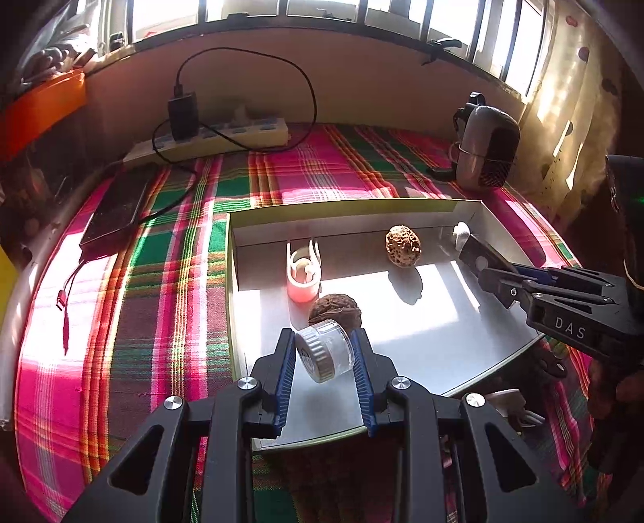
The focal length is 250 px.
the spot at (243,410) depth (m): 0.067
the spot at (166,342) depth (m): 0.133
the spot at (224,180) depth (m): 0.252
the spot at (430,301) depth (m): 0.172
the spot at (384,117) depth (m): 0.432
